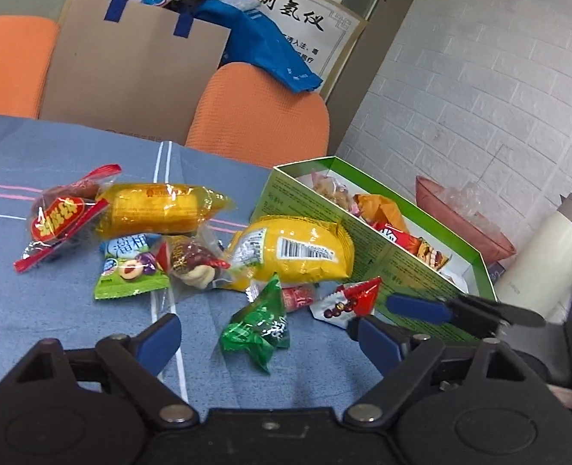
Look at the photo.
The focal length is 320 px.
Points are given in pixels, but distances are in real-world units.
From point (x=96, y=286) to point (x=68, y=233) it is 0.037 m.
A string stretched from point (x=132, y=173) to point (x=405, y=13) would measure 1.149 m.
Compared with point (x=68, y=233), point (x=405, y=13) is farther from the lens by 0.761 m.
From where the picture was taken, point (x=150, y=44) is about 0.602 m away.
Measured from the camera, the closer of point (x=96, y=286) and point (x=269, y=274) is point (x=96, y=286).
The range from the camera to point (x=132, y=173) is 0.322 m.
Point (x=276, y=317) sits 0.184 m from the camera.
